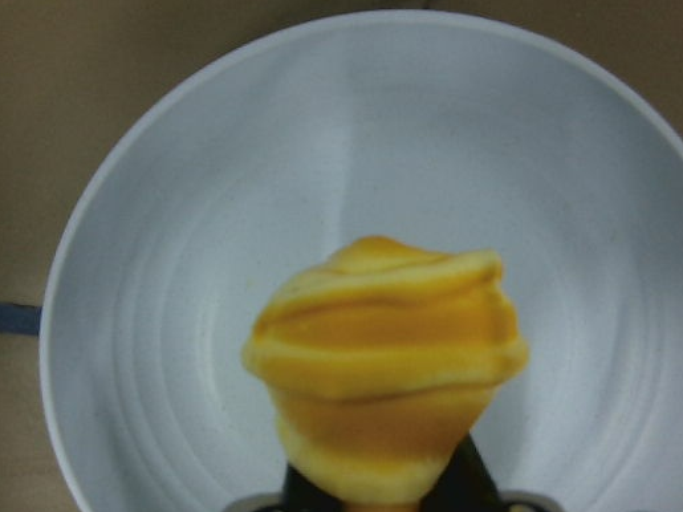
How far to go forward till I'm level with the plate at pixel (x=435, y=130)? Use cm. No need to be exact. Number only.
3
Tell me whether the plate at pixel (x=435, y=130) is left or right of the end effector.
right
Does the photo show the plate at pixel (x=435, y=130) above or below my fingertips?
above
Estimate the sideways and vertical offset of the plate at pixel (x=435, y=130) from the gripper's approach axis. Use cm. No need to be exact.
right 2; up 9
